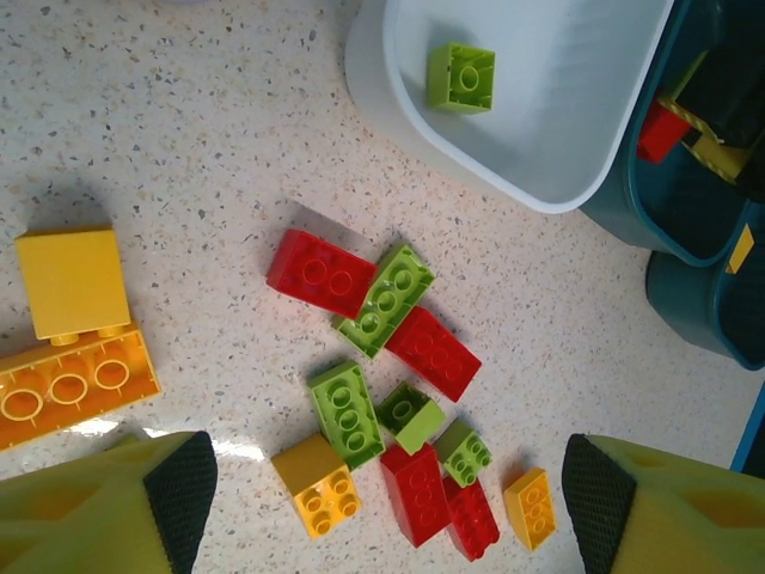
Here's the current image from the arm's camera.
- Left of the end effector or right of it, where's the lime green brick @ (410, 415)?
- Right.
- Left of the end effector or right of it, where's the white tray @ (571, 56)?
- Right.
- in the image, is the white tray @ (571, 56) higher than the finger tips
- Yes.
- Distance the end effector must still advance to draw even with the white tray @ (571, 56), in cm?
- 26.2cm.
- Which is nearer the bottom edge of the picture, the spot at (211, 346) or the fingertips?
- The fingertips.
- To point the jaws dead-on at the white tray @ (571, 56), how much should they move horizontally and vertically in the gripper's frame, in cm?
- Right: 11.4cm, up: 7.0cm.
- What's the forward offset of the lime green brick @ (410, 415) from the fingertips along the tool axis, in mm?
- 146mm.
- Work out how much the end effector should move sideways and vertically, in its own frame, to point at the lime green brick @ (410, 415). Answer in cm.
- Right: 1.3cm, down: 12.3cm.
